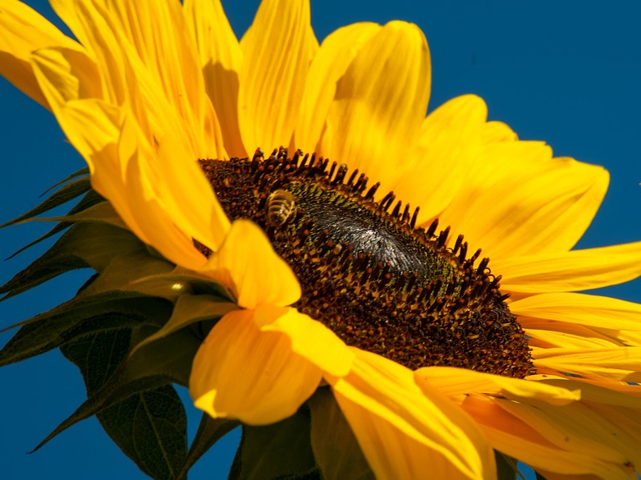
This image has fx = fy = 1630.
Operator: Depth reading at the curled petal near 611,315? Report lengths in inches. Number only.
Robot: 20.1
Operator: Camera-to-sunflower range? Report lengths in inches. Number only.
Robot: 19.1
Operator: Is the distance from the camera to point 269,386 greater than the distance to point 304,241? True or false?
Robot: false
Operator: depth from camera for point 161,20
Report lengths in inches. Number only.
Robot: 18.3
